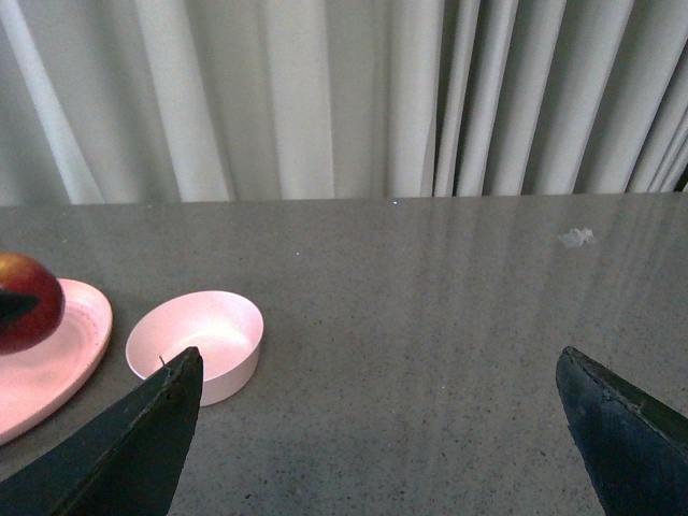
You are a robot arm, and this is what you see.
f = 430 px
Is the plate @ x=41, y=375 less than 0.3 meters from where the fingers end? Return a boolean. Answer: False
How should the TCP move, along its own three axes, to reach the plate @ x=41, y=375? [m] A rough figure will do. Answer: Left 0.29 meters, down 0.22 meters, forward 0.21 meters.
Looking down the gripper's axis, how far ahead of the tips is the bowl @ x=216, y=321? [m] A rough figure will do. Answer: Approximately 0.27 meters.
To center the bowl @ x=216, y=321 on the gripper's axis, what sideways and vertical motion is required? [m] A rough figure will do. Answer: Left 0.14 meters, down 0.20 meters.
